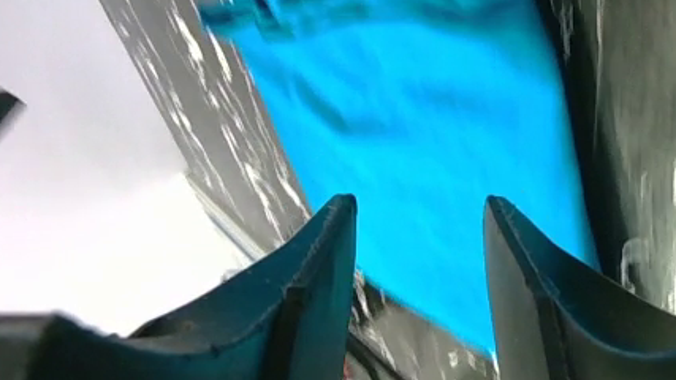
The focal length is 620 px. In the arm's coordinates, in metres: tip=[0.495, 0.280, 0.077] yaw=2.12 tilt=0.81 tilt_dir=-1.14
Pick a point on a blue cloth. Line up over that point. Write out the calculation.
Blue cloth: pixel (404, 68)
Where the gripper would land: (563, 93)
Offset right in the image ≈ -0.064 m
Offset up in the image ≈ -0.026 m (measured parallel to the ground, though from here the point appears above the landing spot)
Image right, in the arm's axes = (cos(yaw), sin(yaw)) = (cos(2.12), sin(2.12)) = (-0.522, 0.853)
Image up, in the arm's axes = (-sin(yaw), cos(yaw)) = (-0.853, -0.522)
Move = offset right * image right + offset up * image up = -0.064 * (-0.522, 0.853) + (-0.026) * (-0.853, -0.522) = (0.056, -0.041) m
Target = tip + move = (0.495, 0.280) + (0.056, -0.041) = (0.551, 0.239) m
Distance to move = sqrt(0.056^2 + (-0.041)^2) = 0.069 m
Lined up before moving (within 0.02 m)? 0.069 >= 0.02, so no
